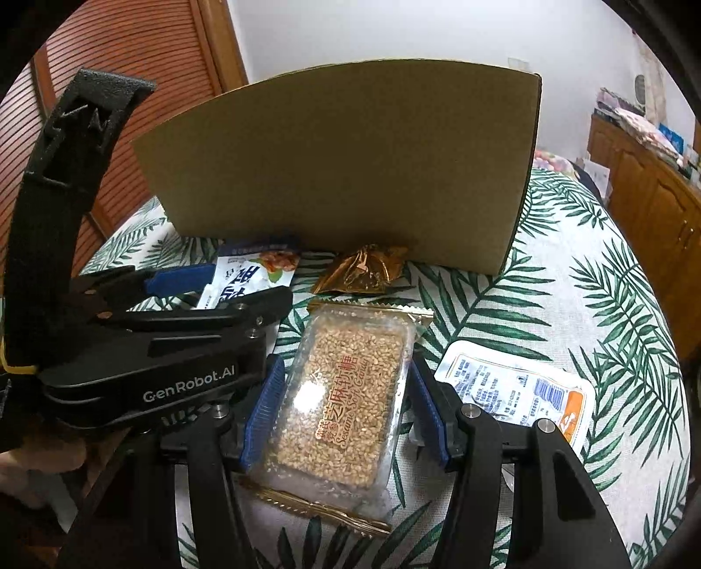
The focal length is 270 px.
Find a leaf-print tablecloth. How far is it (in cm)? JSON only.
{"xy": [569, 280], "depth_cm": 13.8}
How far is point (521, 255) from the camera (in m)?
0.160
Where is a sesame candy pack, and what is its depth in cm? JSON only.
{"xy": [345, 394], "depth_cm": 10.0}
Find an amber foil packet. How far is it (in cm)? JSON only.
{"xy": [363, 269], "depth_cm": 15.0}
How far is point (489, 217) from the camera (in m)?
0.123
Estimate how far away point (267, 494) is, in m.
0.076
